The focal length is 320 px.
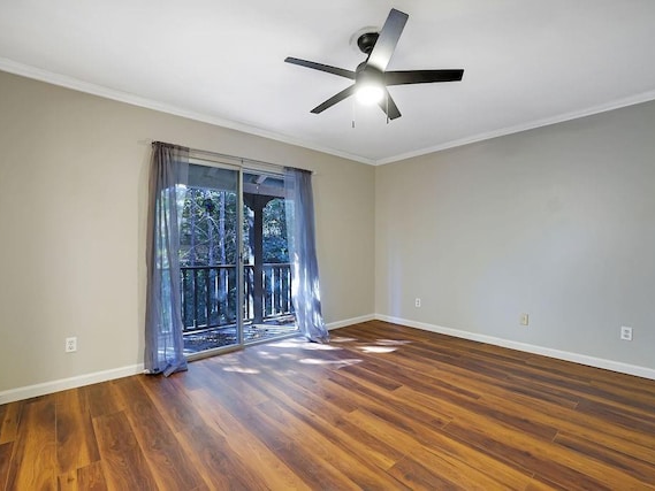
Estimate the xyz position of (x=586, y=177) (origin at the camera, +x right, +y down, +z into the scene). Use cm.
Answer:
(250, -66, 311)

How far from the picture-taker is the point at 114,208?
2.69 m

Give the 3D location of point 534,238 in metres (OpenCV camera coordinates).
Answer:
(2.21, -0.07, 3.42)

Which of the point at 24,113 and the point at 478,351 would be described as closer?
the point at 24,113

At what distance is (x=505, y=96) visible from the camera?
282cm

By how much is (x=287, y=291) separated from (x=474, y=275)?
8.79ft

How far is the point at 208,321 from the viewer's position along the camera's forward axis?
161 inches

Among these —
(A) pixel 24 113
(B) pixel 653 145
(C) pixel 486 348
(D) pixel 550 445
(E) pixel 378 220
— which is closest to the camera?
(D) pixel 550 445

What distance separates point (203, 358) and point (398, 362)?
1968 millimetres

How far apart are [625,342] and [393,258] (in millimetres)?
2587

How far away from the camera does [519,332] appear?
3.53 m

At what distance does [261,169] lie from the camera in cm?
371

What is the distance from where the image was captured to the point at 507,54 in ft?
7.26

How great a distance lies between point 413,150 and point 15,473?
15.2ft

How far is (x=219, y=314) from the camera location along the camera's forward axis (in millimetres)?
4166

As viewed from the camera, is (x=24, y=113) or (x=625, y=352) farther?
(x=625, y=352)

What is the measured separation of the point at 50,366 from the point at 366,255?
3748mm

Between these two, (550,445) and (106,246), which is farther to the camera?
(106,246)

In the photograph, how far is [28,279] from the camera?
91.3 inches

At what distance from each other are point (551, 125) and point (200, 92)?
11.3 feet

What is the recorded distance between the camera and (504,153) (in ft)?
11.9

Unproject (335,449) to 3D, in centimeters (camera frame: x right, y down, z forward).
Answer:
(4, 116, 180)

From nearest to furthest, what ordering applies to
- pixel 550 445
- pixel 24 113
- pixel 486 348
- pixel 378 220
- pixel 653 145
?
1. pixel 550 445
2. pixel 24 113
3. pixel 653 145
4. pixel 486 348
5. pixel 378 220
